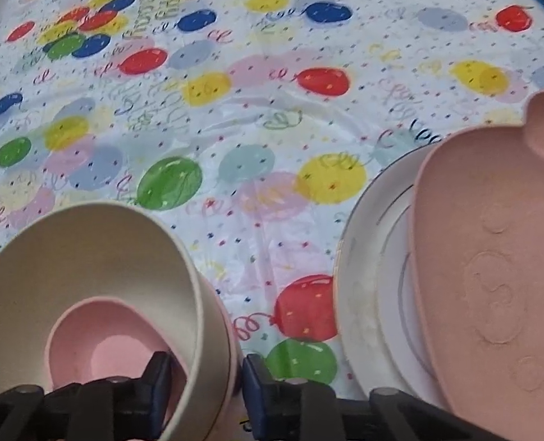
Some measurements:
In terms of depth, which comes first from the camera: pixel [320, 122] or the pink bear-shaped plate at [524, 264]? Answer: The pink bear-shaped plate at [524, 264]
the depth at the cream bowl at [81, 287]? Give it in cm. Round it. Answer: 15 cm
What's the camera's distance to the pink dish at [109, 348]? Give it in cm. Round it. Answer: 15 cm
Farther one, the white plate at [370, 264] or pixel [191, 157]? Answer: Pixel [191, 157]
